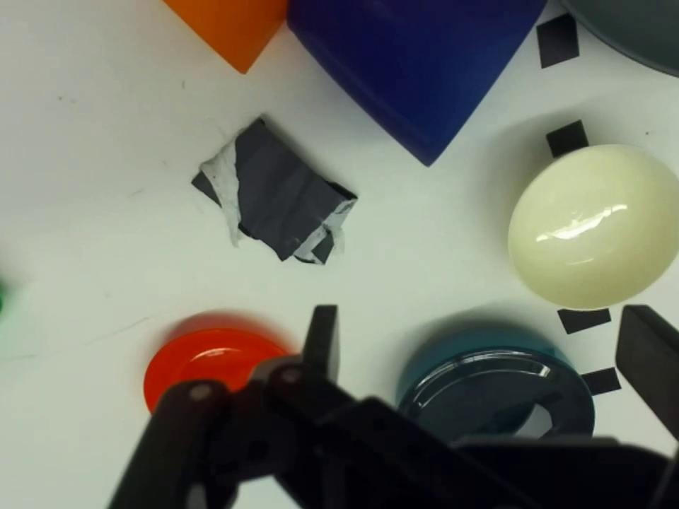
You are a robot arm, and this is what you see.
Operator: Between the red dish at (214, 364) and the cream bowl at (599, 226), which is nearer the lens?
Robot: cream bowl
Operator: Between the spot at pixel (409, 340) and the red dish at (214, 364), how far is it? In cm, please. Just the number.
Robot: 11.3
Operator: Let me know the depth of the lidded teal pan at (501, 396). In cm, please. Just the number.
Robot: 28.1
